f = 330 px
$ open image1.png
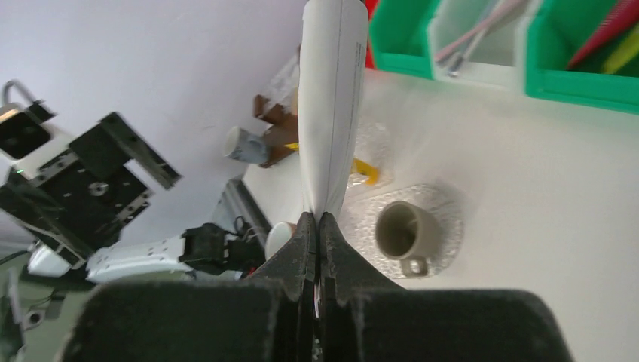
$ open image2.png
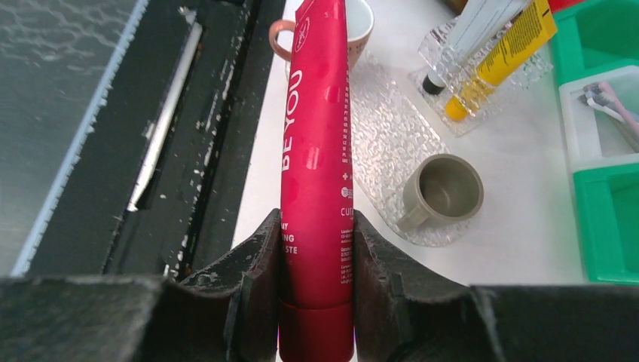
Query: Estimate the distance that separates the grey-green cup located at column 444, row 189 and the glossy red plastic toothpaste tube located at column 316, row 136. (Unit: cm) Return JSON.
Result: {"result_cm": 26}
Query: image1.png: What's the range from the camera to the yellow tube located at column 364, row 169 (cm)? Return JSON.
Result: {"result_cm": 47}
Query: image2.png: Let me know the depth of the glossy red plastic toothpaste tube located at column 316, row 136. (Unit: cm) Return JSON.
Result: {"result_cm": 11}
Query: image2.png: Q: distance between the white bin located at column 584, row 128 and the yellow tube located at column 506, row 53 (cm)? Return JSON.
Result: {"result_cm": 16}
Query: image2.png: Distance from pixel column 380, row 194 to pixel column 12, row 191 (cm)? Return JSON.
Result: {"result_cm": 34}
